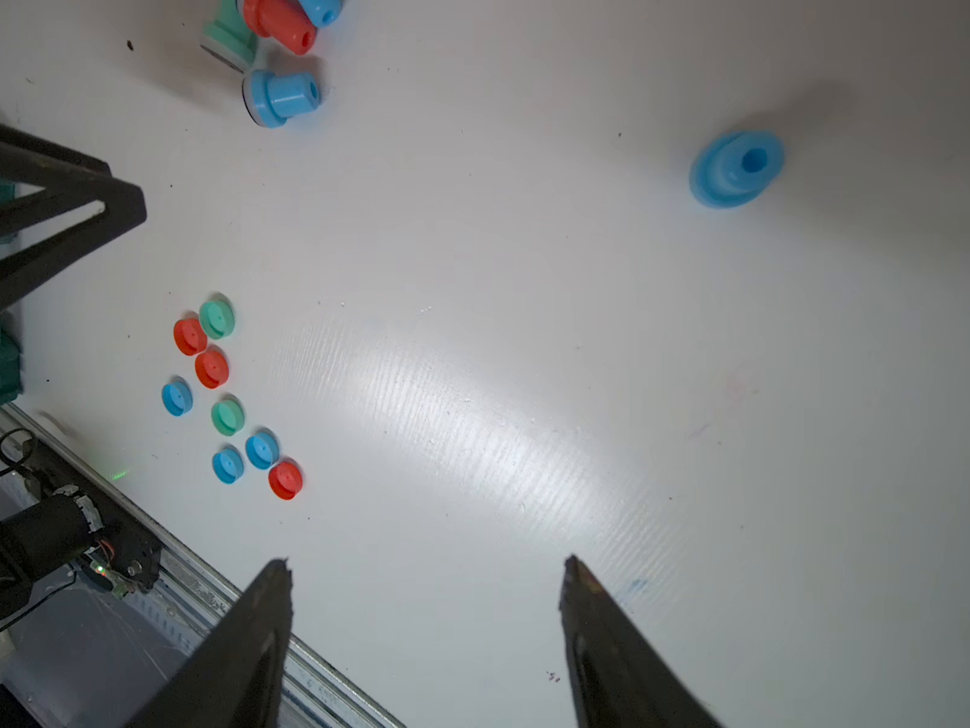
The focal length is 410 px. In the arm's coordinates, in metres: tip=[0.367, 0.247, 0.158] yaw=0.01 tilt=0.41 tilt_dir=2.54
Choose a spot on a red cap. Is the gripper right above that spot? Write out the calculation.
Red cap: pixel (211, 367)
Going straight down, the gripper lands at: (515, 394)
Offset right in the picture ~ -0.226 m
Offset up in the picture ~ -0.008 m, after correcting for the viewing angle (in raw pixels, the point is above the landing spot)
Picture right, in the arm's axes = (cos(yaw), sin(yaw)) = (cos(0.01), sin(0.01)) = (1.000, 0.010)
Picture up, in the arm's axes = (-sin(yaw), cos(yaw)) = (-0.010, 1.000)
Move = offset right * picture right + offset up * picture up = -0.226 * (1.000, 0.010) + (-0.008) * (-0.010, 1.000) = (-0.226, -0.010) m
New position = tip + move = (0.367, 0.247) + (-0.226, -0.010) = (0.141, 0.237) m
Distance to move = sqrt((-0.226)**2 + (-0.010)**2) = 0.226 m
Lined up (within 0.02 m)? 0.226 >= 0.02, so no
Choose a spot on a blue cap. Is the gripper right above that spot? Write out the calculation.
Blue cap: pixel (737, 168)
Going straight down, the gripper lands at: (515, 394)
Offset right in the picture ~ 0.077 m
Offset up in the picture ~ 0.098 m
Picture right, in the arm's axes = (cos(yaw), sin(yaw)) = (cos(0.01), sin(0.01)) = (1.000, 0.010)
Picture up, in the arm's axes = (-sin(yaw), cos(yaw)) = (-0.010, 1.000)
Move = offset right * picture right + offset up * picture up = 0.077 * (1.000, 0.010) + 0.098 * (-0.010, 1.000) = (0.076, 0.099) m
New position = tip + move = (0.367, 0.247) + (0.076, 0.099) = (0.443, 0.346) m
Distance to move = sqrt(0.076**2 + 0.099**2) = 0.125 m
Lined up (within 0.02 m)? 0.125 >= 0.02, so no
